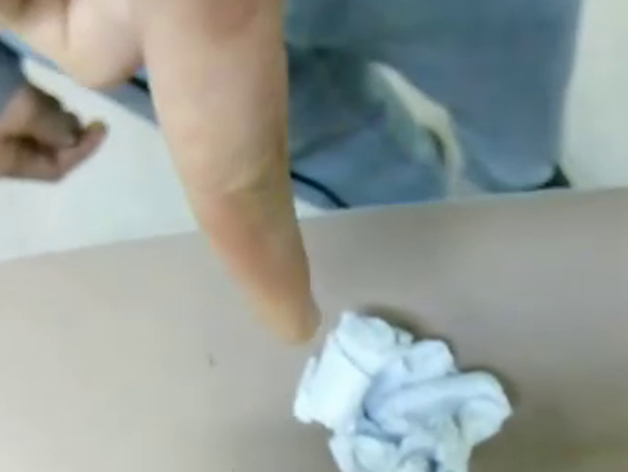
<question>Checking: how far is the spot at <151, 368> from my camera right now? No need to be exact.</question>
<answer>24 centimeters or so.</answer>
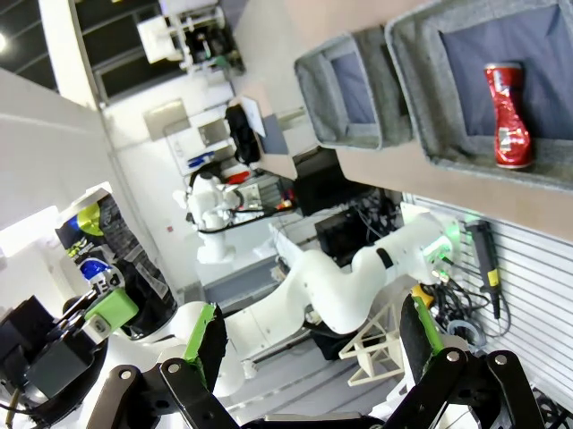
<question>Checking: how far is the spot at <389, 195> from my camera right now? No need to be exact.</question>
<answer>247 centimeters or so.</answer>
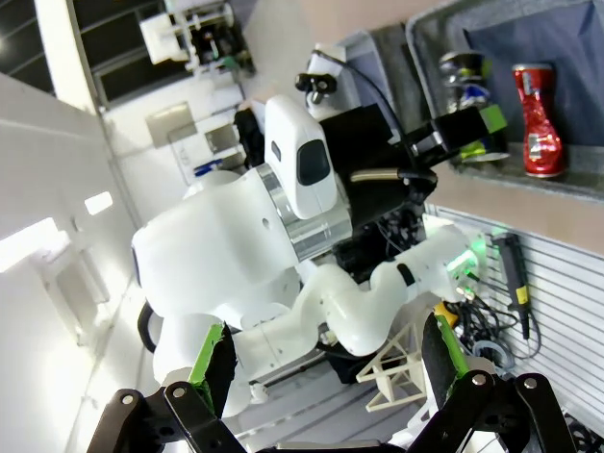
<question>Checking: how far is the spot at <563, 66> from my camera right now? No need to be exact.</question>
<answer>28 centimeters or so.</answer>
